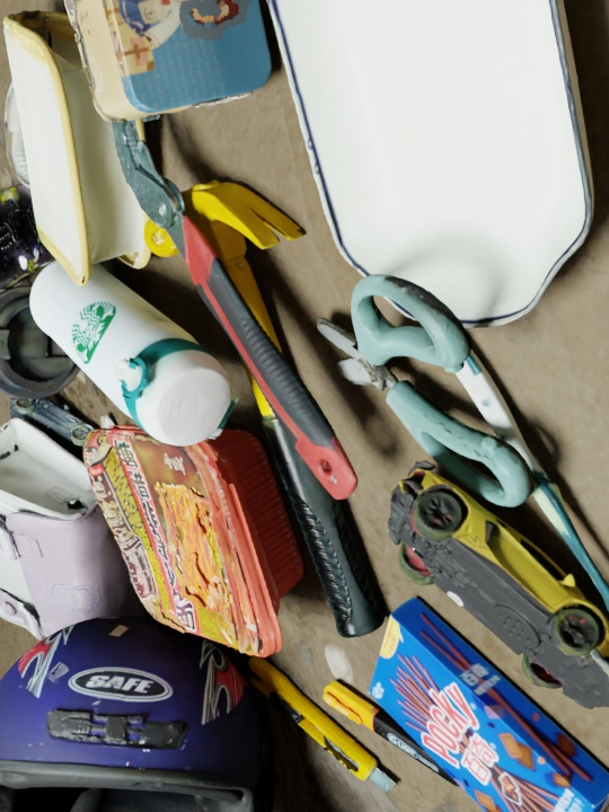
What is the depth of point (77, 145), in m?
0.682
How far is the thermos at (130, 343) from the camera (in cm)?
69.0
